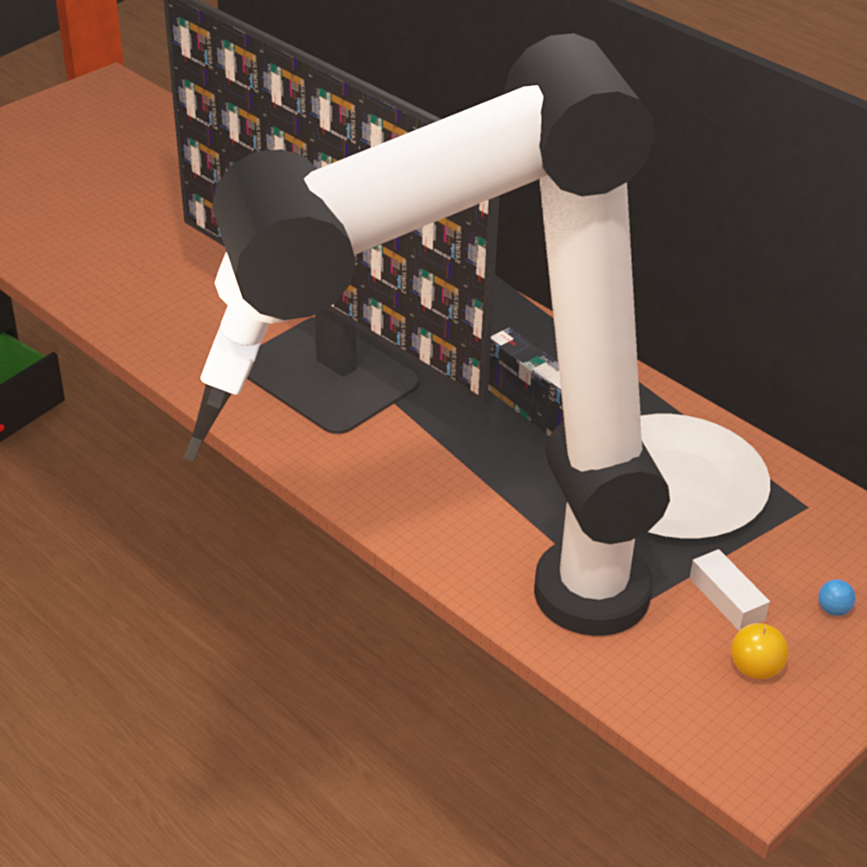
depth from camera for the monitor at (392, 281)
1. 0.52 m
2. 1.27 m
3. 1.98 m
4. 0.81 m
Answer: 3. 1.98 m
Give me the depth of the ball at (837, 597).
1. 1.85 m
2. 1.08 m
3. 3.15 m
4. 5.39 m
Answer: 1. 1.85 m
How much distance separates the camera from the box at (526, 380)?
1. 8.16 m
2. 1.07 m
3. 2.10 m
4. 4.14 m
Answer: 3. 2.10 m
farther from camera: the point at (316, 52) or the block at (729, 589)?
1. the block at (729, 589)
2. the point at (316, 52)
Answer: 2. the point at (316, 52)
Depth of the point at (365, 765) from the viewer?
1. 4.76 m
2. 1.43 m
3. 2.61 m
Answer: 3. 2.61 m
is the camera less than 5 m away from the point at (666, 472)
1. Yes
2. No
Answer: 1. Yes
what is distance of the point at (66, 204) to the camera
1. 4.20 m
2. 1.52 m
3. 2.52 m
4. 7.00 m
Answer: 3. 2.52 m
